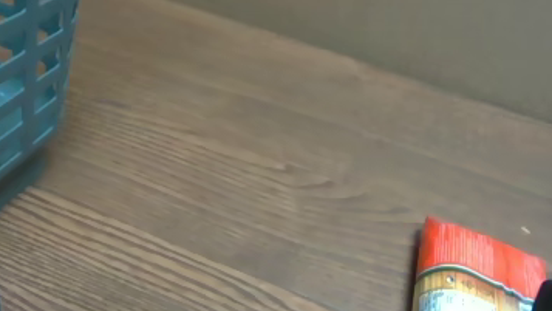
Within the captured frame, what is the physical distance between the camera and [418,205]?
41.1cm

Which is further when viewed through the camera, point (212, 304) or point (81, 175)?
point (81, 175)

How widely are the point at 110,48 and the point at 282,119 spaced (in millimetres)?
195

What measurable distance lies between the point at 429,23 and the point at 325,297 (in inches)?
15.41

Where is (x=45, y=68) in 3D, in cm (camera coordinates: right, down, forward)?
(-13.1, -4.9, 27.9)

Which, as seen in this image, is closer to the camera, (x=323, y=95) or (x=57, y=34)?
(x=57, y=34)

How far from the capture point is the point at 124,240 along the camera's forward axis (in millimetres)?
314

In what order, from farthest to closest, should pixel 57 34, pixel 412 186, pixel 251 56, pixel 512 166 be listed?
pixel 251 56, pixel 512 166, pixel 412 186, pixel 57 34

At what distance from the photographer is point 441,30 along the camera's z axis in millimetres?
586

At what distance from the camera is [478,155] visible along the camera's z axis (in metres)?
0.497

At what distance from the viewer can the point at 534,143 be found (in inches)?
21.45

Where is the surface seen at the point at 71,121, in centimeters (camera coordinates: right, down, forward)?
(-16.4, -2.7, 39.5)

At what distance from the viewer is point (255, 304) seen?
0.981 feet

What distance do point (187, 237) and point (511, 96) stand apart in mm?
450

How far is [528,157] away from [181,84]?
355 millimetres

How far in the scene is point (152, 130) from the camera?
0.410 m

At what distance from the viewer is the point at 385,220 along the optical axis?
0.388 meters

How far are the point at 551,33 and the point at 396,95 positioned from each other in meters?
0.179

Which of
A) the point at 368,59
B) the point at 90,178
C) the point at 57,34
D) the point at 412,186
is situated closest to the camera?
the point at 57,34

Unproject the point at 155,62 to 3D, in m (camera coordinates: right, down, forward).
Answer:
(-0.123, -0.095, 0.502)

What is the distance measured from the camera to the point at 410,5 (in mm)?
581

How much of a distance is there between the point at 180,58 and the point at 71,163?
0.659 feet
